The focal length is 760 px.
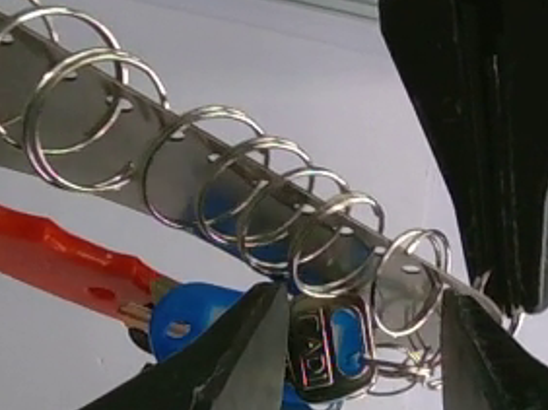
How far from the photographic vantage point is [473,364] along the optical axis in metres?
0.096

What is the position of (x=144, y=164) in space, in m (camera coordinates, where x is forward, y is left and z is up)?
(0.163, 0.026, 0.009)

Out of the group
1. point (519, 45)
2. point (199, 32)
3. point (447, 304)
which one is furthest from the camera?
point (199, 32)

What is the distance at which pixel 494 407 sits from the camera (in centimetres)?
8.0

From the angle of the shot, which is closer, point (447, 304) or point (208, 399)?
point (208, 399)

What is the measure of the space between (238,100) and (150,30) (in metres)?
0.136

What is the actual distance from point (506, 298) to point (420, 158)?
31.38 inches

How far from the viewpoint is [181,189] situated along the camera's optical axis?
6.40 inches

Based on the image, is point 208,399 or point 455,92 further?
point 455,92

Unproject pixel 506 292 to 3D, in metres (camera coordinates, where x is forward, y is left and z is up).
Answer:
(0.169, -0.053, -0.020)

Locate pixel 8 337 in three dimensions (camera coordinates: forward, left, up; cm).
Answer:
(83.5, 27.4, -13.8)

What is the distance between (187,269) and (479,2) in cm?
73.5

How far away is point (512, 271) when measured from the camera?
168 mm

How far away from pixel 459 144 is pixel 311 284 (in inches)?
1.86

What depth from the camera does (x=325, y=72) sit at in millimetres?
964

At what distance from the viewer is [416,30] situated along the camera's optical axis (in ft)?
0.569

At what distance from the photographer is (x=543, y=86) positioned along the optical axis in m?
0.155

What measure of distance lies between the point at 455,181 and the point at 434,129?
0.52 inches

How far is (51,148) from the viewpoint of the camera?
161 millimetres

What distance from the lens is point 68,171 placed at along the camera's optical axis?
164 millimetres

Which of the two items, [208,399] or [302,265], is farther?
[302,265]

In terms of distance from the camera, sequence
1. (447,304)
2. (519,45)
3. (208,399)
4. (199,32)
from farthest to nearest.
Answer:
(199,32)
(519,45)
(447,304)
(208,399)
